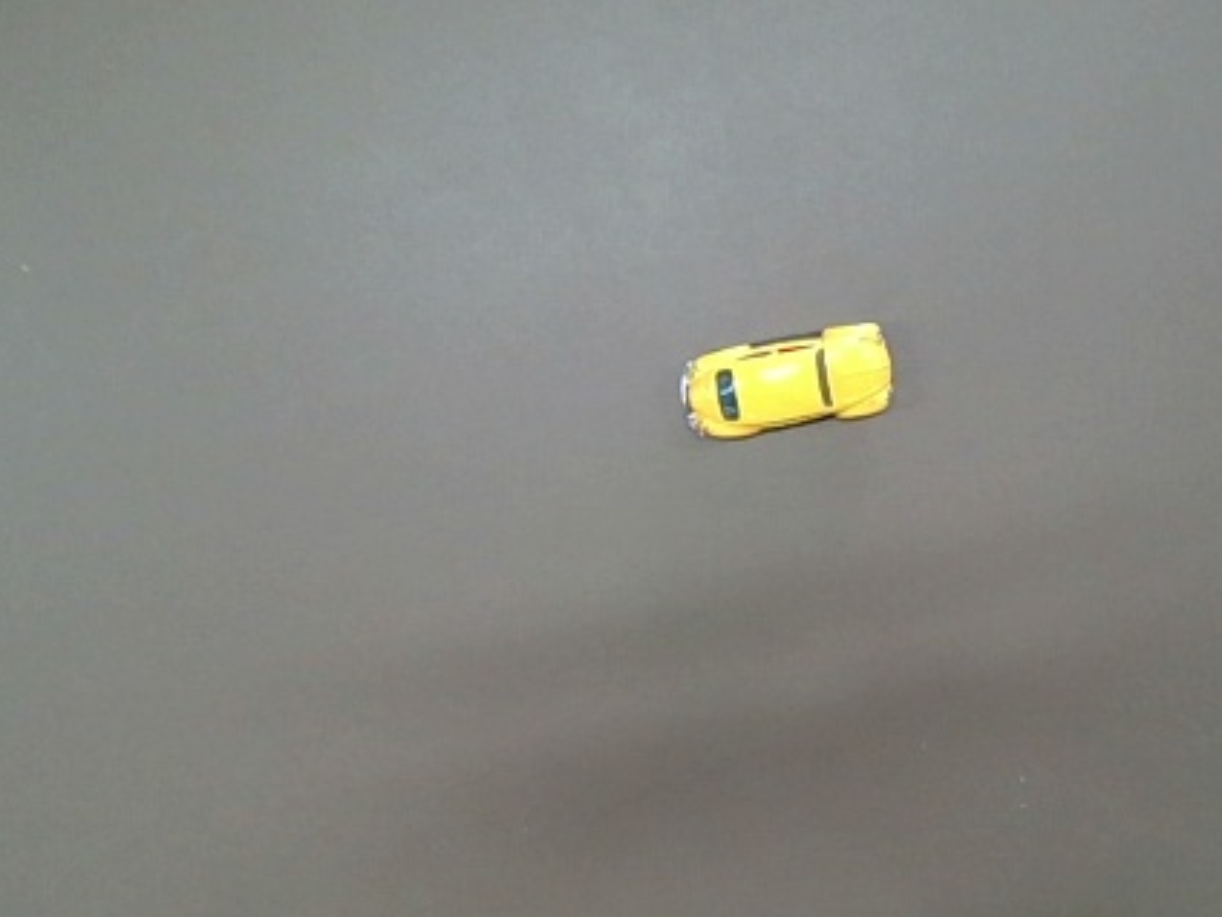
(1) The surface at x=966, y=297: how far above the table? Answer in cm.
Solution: 0.0 cm.
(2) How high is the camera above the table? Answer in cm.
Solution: 60.6 cm.
